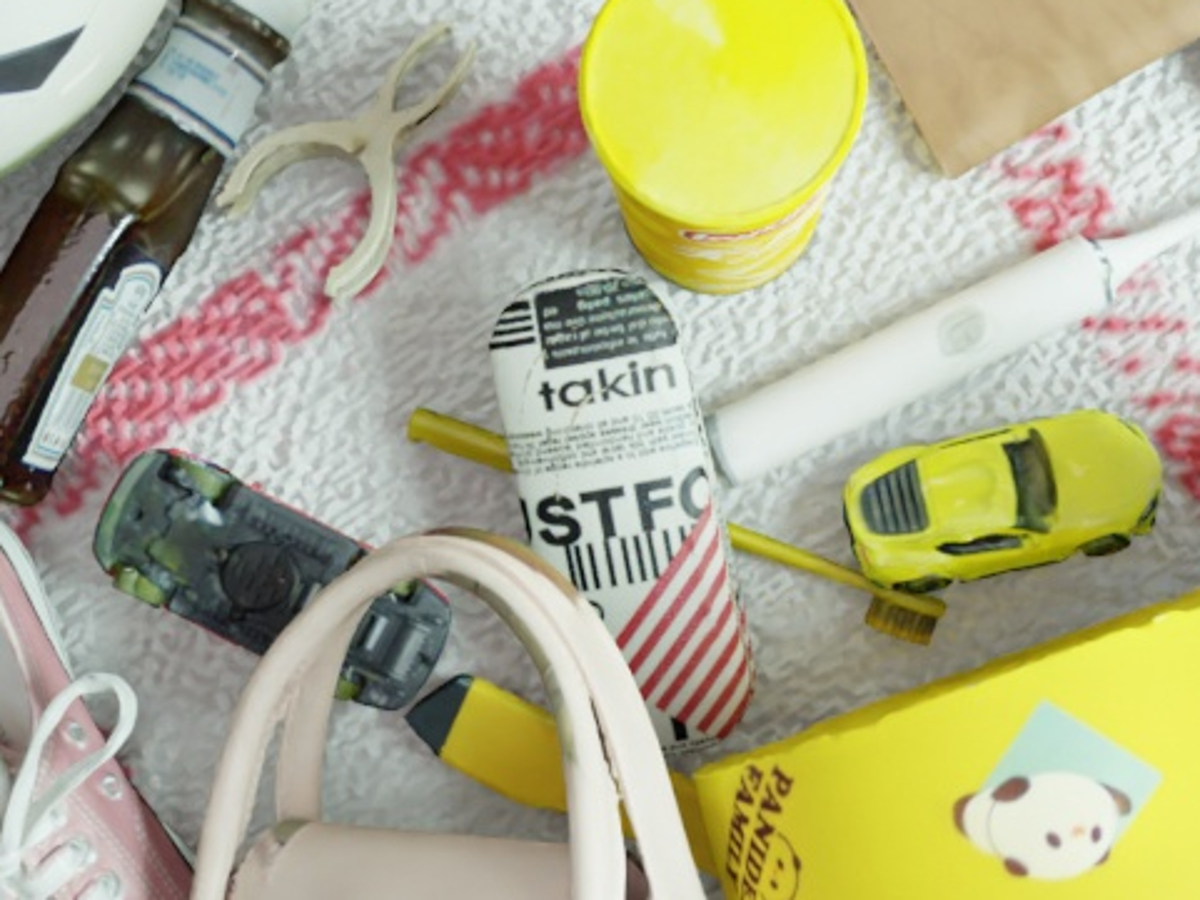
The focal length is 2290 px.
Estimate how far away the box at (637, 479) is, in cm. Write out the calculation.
Edge pixels: (570, 272), (681, 747)
True span ≈ 15.7 cm
Span in the image = sqrt((681 - 570)^2 + (747 - 272)^2) = 488 px
Distance from the camera = focal length * true span / span in the image = 2290 * 15.7 / 488 = 73.7 cm
